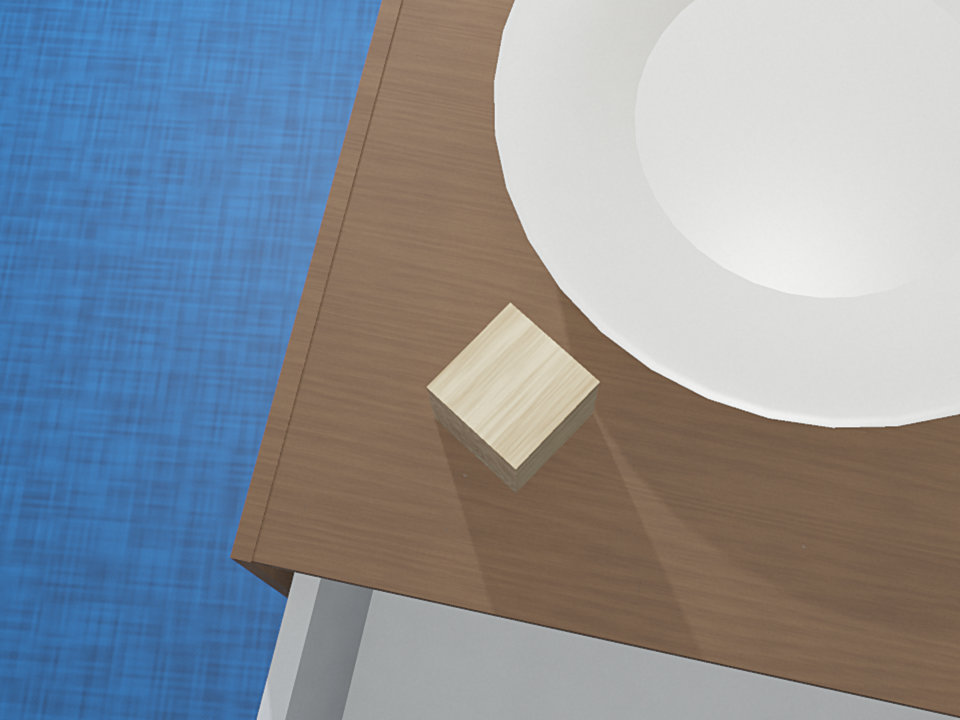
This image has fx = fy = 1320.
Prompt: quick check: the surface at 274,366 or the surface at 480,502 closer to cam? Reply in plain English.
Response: In the depth comparison of the surface at 274,366 and the surface at 480,502, the closer one is the surface at 480,502.

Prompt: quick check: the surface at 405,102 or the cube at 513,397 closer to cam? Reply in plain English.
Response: In the depth comparison of the surface at 405,102 and the cube at 513,397, the closer one is the cube at 513,397.

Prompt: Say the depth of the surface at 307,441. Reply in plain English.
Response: The distance from the camera to the surface at 307,441 comes out to 36.7 cm.

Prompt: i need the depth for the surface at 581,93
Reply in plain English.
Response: Along the camera's viewing axis, the surface at 581,93 is 38.4 cm out.

